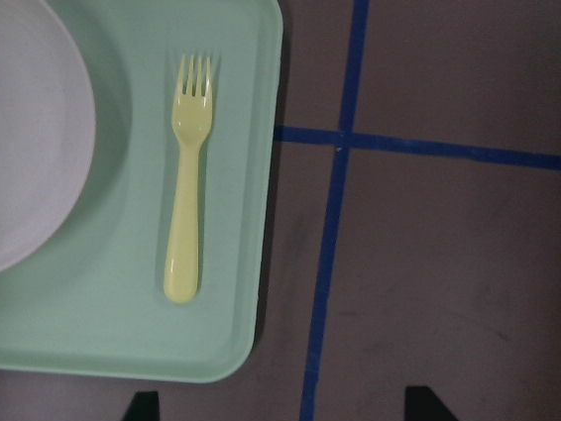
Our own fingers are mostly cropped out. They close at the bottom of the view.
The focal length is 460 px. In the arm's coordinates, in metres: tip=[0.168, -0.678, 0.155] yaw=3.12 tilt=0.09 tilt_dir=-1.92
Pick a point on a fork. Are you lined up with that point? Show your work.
Fork: pixel (191, 116)
Going straight down, the gripper lands at: (259, 319)
Offset right in the image: about -0.042 m
Offset up in the image: about 0.135 m
Image right, in the arm's axes = (cos(yaw), sin(yaw)) = (cos(3.12), sin(3.12)) = (-1.000, 0.022)
Image up, in the arm's axes = (-sin(yaw), cos(yaw)) = (-0.022, -1.000)
Move = offset right * image right + offset up * image up = -0.042 * (-1.000, 0.022) + 0.135 * (-0.022, -1.000) = (0.039, -0.136) m
Target = tip + move = (0.168, -0.678) + (0.039, -0.136) = (0.207, -0.814) m
Distance to move = sqrt(0.039^2 + (-0.136)^2) = 0.141 m
Lined up (within 0.02 m)? 0.141 >= 0.02, so no
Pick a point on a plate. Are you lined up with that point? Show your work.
Plate: pixel (33, 144)
Going straight down, the gripper lands at: (259, 319)
Offset right in the image: about -0.145 m
Offset up in the image: about 0.120 m
Image right, in the arm's axes = (cos(yaw), sin(yaw)) = (cos(3.12), sin(3.12)) = (-1.000, 0.022)
Image up, in the arm's axes = (-sin(yaw), cos(yaw)) = (-0.022, -1.000)
Move = offset right * image right + offset up * image up = -0.145 * (-1.000, 0.022) + 0.120 * (-0.022, -1.000) = (0.142, -0.123) m
Target = tip + move = (0.168, -0.678) + (0.142, -0.123) = (0.310, -0.801) m
Distance to move = sqrt(0.142^2 + (-0.123)^2) = 0.188 m
Lined up (within 0.02 m)? 0.188 >= 0.02, so no
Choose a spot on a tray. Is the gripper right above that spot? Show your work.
Tray: pixel (83, 307)
Going straight down, the gripper lands at: (259, 319)
Offset right in the image: about -0.118 m
Offset up in the image: about 0.011 m
Image right, in the arm's axes = (cos(yaw), sin(yaw)) = (cos(3.12), sin(3.12)) = (-1.000, 0.022)
Image up, in the arm's axes = (-sin(yaw), cos(yaw)) = (-0.022, -1.000)
Move = offset right * image right + offset up * image up = -0.118 * (-1.000, 0.022) + 0.011 * (-0.022, -1.000) = (0.118, -0.014) m
Target = tip + move = (0.168, -0.678) + (0.118, -0.014) = (0.286, -0.692) m
Distance to move = sqrt(0.118^2 + (-0.014)^2) = 0.119 m
Lined up (within 0.02 m)? 0.119 >= 0.02, so no
